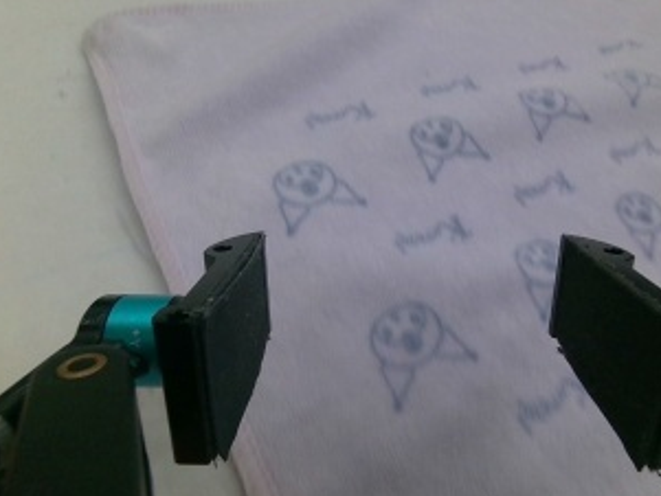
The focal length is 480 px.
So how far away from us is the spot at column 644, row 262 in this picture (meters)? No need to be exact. 0.16 meters
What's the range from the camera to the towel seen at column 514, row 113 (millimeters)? 197 millimeters
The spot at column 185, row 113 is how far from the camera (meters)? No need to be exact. 0.17 meters
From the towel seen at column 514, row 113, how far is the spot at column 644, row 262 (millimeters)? 80 millimeters
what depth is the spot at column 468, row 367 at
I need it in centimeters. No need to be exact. 13 centimeters
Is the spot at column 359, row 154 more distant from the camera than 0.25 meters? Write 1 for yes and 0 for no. 0
